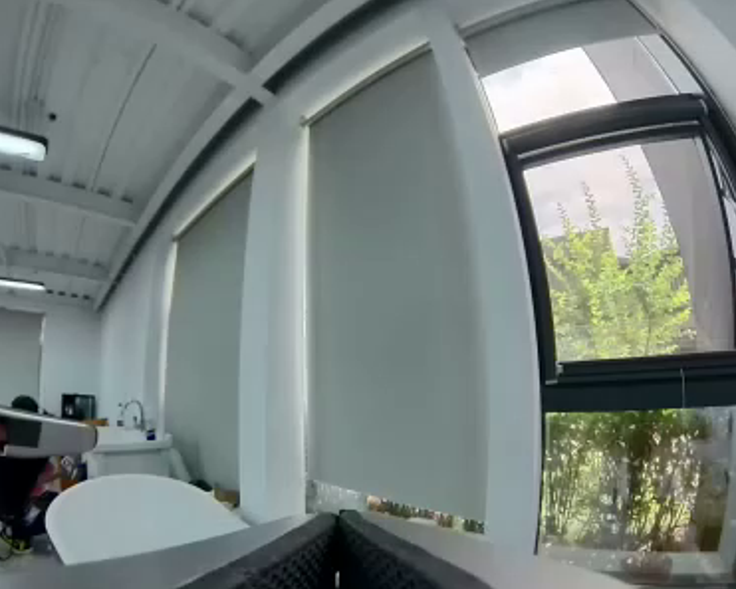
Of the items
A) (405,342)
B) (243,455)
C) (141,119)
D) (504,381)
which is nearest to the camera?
(504,381)

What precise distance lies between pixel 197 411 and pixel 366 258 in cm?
172.0

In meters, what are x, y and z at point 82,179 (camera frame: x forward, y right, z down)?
(2.092, -2.578, -1.237)

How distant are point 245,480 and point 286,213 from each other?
125.1 centimetres

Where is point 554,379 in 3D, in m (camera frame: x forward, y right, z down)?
(0.780, 0.545, 0.223)

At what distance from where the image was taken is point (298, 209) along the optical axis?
144.4cm

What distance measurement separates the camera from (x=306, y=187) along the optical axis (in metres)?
1.519

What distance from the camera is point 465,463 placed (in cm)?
76.8

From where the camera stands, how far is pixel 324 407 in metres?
1.129

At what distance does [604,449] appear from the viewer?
2.217ft

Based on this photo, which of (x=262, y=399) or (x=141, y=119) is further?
(x=141, y=119)

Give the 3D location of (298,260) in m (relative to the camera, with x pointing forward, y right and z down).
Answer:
(1.372, -0.316, -0.161)

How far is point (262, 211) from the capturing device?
1.416m

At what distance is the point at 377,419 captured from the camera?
976mm

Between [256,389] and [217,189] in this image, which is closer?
[256,389]

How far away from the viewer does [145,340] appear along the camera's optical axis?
2404 mm

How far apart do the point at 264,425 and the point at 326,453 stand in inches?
10.92

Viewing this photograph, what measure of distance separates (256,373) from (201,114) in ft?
6.291

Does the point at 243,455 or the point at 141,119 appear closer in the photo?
the point at 243,455

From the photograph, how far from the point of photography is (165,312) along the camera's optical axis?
2.556 metres

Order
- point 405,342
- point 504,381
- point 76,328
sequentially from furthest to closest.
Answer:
point 76,328 > point 405,342 > point 504,381

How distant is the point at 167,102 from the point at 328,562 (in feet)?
8.335

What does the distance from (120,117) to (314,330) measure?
216.9 cm
